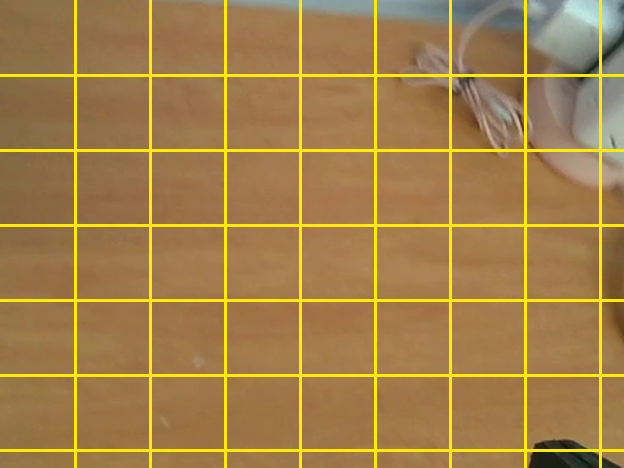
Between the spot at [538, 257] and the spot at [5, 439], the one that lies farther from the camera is the spot at [538, 257].
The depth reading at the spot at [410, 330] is 34 cm.
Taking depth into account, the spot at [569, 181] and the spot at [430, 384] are 20 cm apart.
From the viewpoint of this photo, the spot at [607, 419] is 35 cm away.
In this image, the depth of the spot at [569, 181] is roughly 43 cm.
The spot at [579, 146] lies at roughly 40 cm from the camera.
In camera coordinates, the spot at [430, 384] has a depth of 33 cm.
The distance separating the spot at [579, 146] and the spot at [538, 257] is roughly 8 cm.
